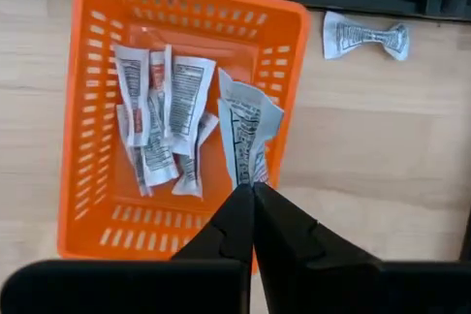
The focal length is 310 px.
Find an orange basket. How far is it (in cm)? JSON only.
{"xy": [139, 10], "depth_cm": 17.8}
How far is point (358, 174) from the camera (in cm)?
23.0
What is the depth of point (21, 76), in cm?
19.7
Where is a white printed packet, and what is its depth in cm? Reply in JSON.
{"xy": [348, 34], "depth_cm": 20.1}
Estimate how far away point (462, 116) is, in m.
0.23
